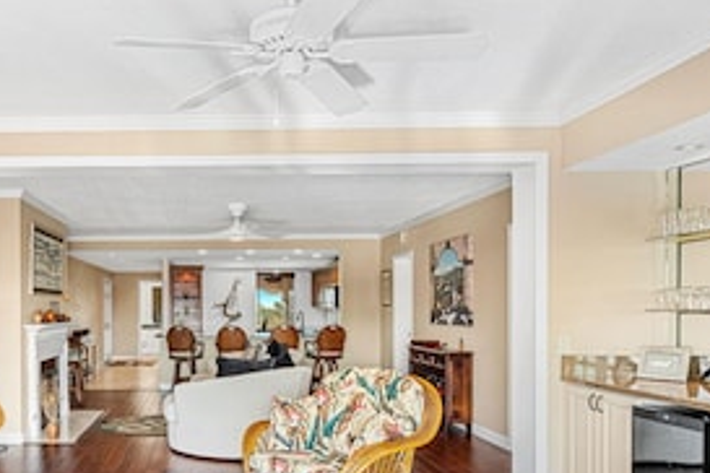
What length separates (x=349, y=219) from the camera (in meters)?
8.37

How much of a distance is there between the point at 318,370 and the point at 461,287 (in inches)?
113

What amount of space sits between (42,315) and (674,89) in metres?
5.52

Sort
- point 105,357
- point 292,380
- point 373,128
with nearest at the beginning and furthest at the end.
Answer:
point 373,128, point 292,380, point 105,357

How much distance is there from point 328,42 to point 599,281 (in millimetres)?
2650

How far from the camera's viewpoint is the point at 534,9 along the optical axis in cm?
300

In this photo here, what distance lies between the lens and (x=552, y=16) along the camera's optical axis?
3094 millimetres

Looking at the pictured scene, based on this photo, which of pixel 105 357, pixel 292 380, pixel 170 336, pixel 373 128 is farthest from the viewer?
pixel 105 357

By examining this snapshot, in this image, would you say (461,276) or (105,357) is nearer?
(461,276)

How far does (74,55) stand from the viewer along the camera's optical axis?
2.98 m

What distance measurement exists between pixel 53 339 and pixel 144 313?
7813 millimetres

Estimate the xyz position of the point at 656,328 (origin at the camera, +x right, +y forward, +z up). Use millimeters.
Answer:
(1776, 4483, -616)

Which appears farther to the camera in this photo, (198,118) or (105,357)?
(105,357)

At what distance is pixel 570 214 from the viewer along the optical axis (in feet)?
14.5

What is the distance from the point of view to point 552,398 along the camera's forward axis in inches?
168

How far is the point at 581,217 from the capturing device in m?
4.44

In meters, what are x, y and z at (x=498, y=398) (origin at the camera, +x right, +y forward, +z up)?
(1.25, 6.36, -1.56)

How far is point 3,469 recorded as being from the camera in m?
4.57

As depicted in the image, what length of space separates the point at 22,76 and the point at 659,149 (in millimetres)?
3461

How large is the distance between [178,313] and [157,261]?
1273 mm

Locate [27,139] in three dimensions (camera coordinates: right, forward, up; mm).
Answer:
(-2099, 3838, 628)

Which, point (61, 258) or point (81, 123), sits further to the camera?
point (61, 258)

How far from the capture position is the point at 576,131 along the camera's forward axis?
436cm
